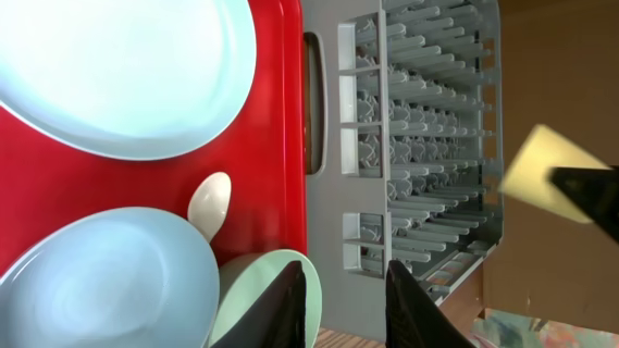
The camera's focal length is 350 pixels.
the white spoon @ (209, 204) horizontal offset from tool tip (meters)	left by 0.109
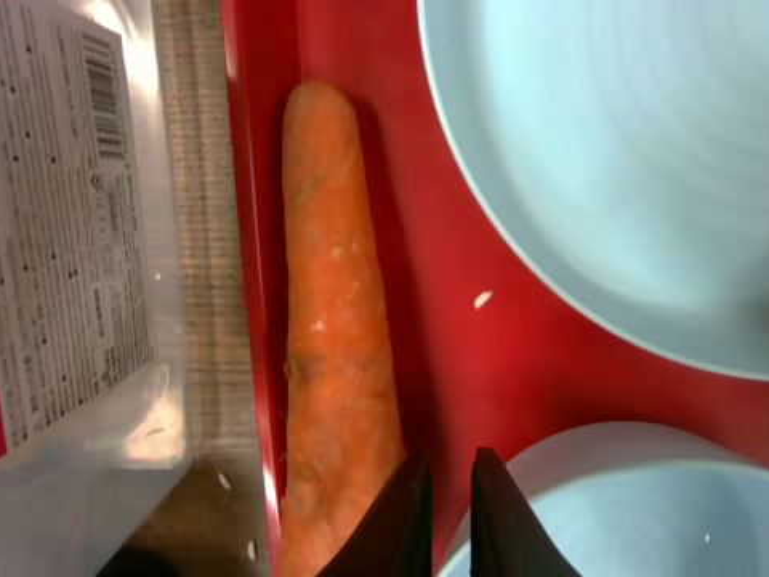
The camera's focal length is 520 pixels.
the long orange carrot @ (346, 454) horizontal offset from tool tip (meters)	left by 0.025
